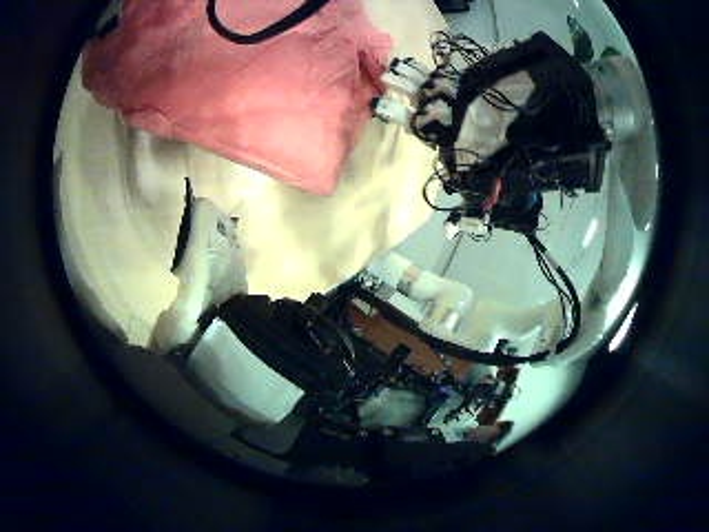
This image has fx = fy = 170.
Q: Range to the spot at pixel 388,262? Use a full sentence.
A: The camera is separated from the spot at pixel 388,262 by 44.8cm.
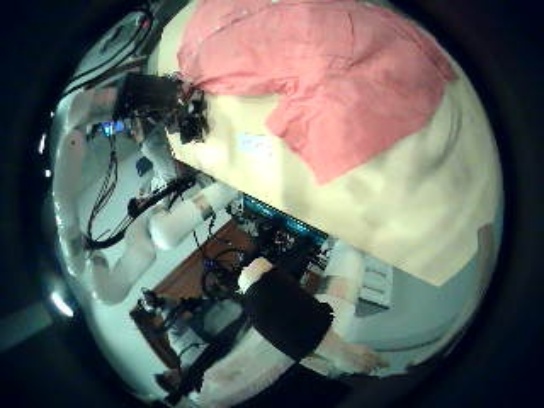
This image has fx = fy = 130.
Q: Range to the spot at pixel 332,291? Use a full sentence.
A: The camera is separated from the spot at pixel 332,291 by 19.5cm.
